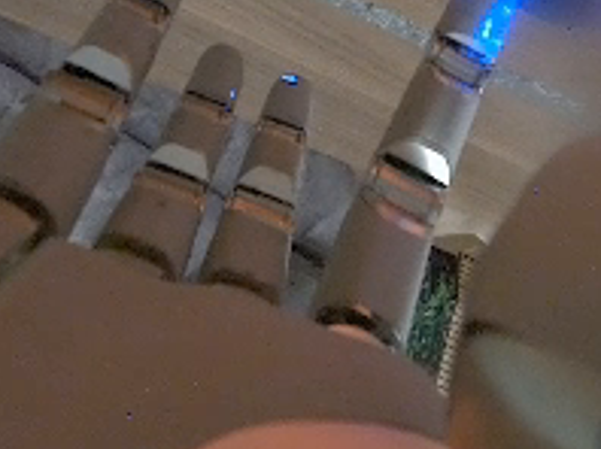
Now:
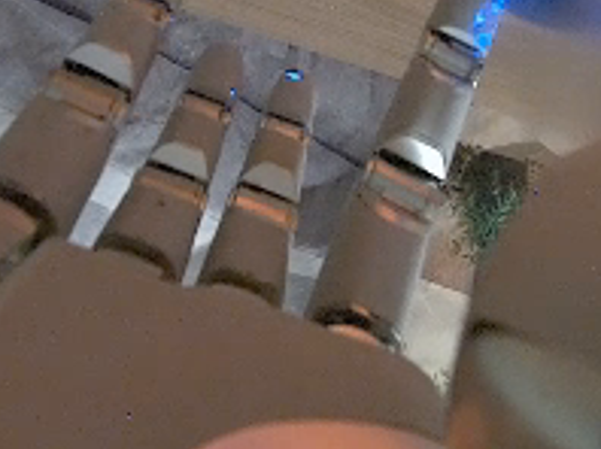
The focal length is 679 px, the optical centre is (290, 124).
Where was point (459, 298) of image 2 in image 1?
hidden
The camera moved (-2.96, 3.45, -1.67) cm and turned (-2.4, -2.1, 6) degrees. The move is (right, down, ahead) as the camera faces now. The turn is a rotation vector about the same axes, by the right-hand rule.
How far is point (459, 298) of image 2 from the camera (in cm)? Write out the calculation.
Same point in image 1: hidden, so can't triangulate
Depth ≈ 54.7 cm
